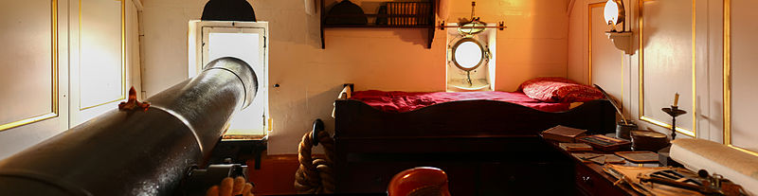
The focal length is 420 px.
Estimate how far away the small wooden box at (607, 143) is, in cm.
211.9
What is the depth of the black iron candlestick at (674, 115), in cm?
218.4
